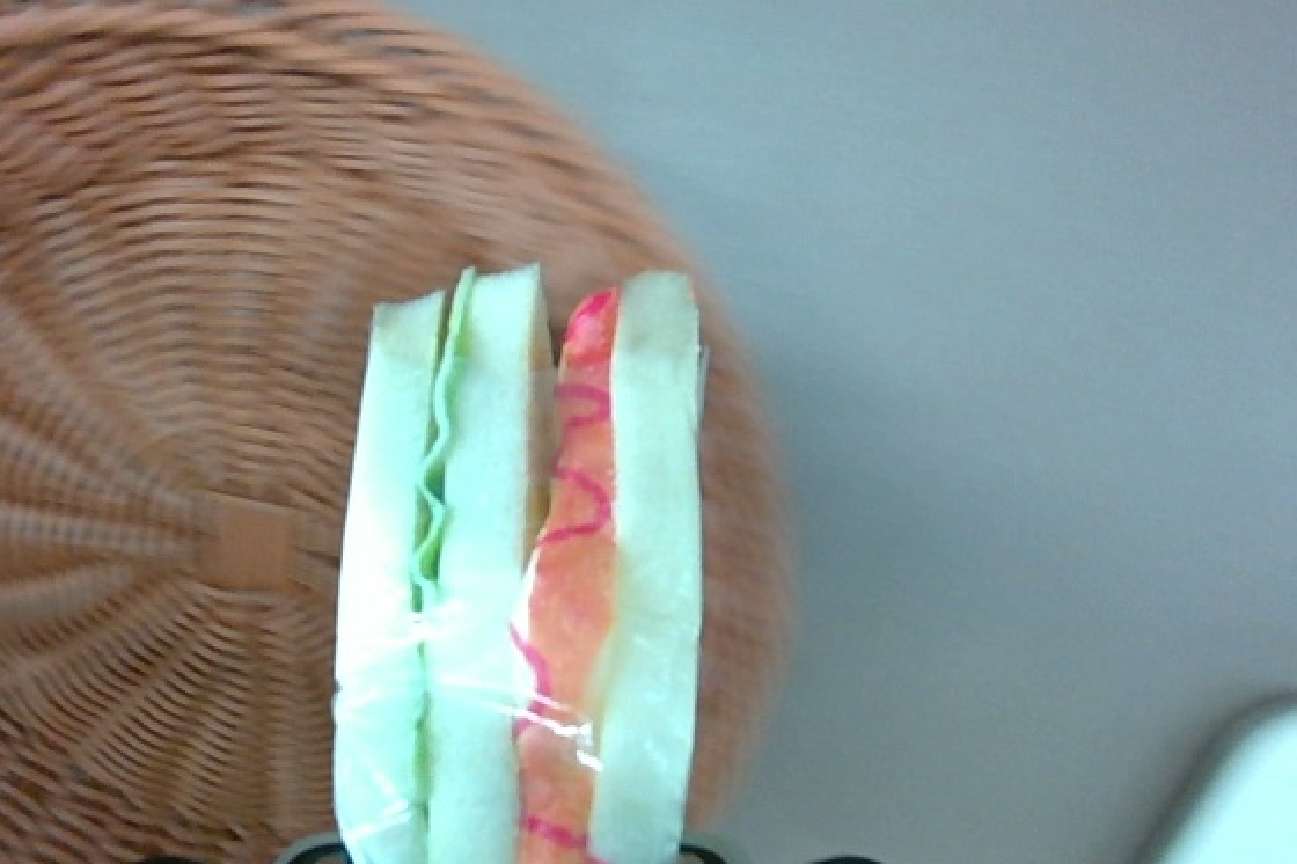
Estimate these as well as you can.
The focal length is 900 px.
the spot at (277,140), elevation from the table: 1.6 centimetres
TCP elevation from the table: 12.9 centimetres
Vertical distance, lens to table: 27.1 centimetres
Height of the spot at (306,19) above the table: 5.6 centimetres
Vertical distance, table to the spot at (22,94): 3.8 centimetres
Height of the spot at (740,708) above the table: 5.8 centimetres
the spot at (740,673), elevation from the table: 5.7 centimetres
